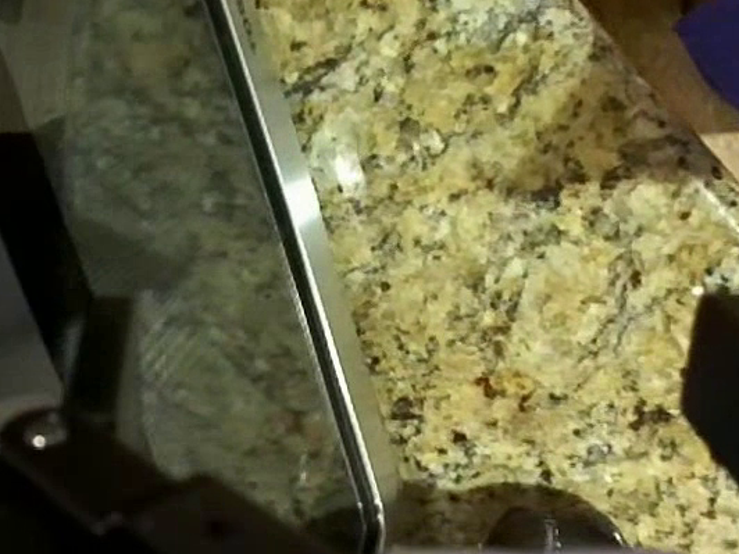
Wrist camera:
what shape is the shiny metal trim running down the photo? It's a long, narrow, mostly straight strip.
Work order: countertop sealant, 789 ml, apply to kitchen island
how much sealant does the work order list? The work order lists 789 ml of sealant.
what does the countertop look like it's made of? It looks like polished granite or a similar stone.
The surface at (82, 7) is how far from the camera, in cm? about 26.4 cm
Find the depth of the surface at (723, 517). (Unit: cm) about 47.8 cm
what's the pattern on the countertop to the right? mottled with dark specks
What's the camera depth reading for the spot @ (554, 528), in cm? about 48.1 cm
